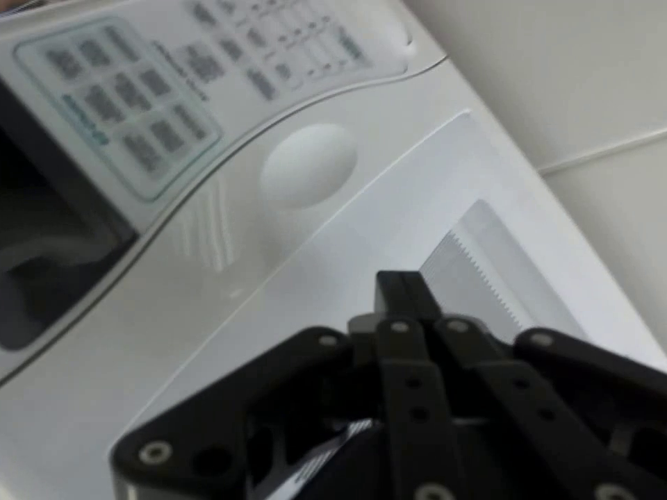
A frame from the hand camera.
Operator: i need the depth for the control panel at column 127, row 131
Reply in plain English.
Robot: The depth of the control panel at column 127, row 131 is 173 mm.
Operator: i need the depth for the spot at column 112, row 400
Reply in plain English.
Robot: The depth of the spot at column 112, row 400 is 140 mm.
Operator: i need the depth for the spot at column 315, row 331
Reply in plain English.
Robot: The depth of the spot at column 315, row 331 is 122 mm.
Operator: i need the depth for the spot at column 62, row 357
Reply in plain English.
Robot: The depth of the spot at column 62, row 357 is 136 mm.
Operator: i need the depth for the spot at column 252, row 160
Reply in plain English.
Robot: The depth of the spot at column 252, row 160 is 199 mm.
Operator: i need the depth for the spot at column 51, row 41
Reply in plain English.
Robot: The depth of the spot at column 51, row 41 is 171 mm.
